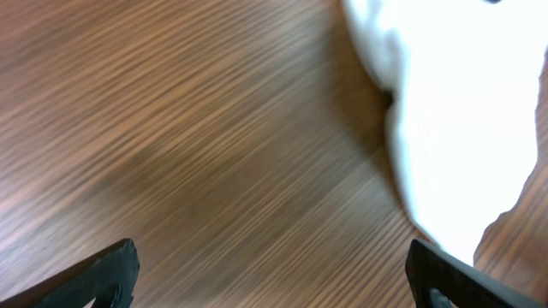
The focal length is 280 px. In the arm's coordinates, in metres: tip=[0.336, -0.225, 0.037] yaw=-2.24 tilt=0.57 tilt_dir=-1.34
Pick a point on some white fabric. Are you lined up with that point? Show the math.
White fabric: at (451, 51)
Spot straight below the gripper: (235, 218)
Offset right in the image: about 0.153 m
Offset up in the image: about 0.106 m
Image right, in the arm's axes = (cos(yaw), sin(yaw)) = (cos(-2.24), sin(-2.24)) = (-0.620, -0.784)
Image up, in the arm's axes = (-sin(yaw), cos(yaw)) = (0.784, -0.620)
Move = offset right * image right + offset up * image up = 0.153 * (-0.620, -0.784) + 0.106 * (0.784, -0.620) = (-0.012, -0.186) m
New position = tip + move = (0.336, -0.225) + (-0.012, -0.186) = (0.324, -0.411) m
Length of the move = sqrt((-0.012)^2 + (-0.186)^2) = 0.186 m
Lined up (within 0.02 m)? 0.186 >= 0.02, so no
